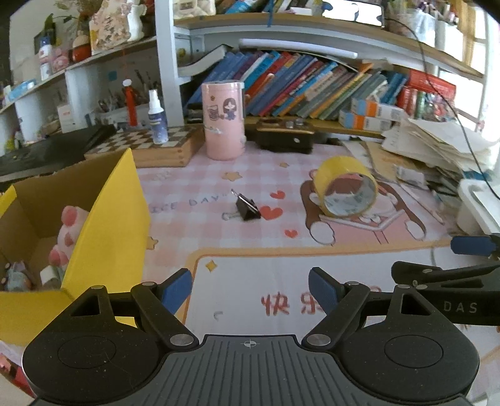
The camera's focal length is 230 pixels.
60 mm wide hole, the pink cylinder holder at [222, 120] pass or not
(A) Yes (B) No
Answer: B
